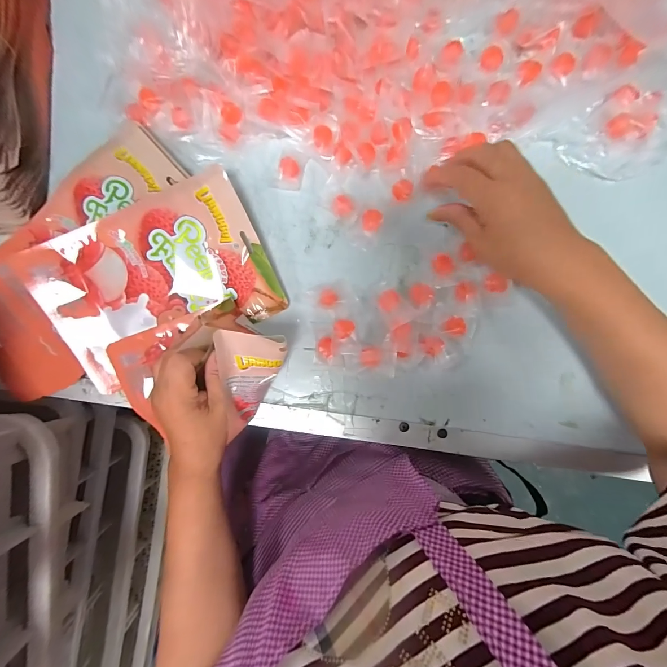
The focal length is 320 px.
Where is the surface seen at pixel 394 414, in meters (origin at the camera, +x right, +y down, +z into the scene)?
(0.064, 0.085, 0.335)

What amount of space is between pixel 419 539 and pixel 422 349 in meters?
0.163

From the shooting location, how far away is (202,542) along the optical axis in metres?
0.300

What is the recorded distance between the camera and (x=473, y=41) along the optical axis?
1.136ft

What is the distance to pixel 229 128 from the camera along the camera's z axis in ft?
1.088

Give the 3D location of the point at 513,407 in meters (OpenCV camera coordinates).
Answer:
(0.183, 0.076, 0.327)

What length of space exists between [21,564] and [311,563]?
1.046 feet

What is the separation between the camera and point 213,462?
0.305 m

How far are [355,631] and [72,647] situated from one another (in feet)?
1.616

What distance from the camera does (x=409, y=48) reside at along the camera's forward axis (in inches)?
12.80

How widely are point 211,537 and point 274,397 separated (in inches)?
5.54

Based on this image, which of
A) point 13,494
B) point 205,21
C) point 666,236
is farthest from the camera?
point 666,236

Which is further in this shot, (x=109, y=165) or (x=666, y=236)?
(x=666, y=236)

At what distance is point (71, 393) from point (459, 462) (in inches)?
16.69

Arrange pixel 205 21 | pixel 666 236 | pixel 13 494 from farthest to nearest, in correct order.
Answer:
1. pixel 666 236
2. pixel 13 494
3. pixel 205 21

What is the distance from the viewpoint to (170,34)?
0.289 meters

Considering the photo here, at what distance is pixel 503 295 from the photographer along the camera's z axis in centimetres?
32.6

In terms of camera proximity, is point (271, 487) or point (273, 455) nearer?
point (271, 487)

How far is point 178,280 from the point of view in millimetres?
331

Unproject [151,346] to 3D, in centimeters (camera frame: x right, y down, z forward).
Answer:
(-19.2, 1.4, 33.8)

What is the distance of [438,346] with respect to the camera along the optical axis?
0.320 m

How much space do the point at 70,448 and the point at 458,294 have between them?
47.6 centimetres

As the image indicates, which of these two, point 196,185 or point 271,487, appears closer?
point 196,185
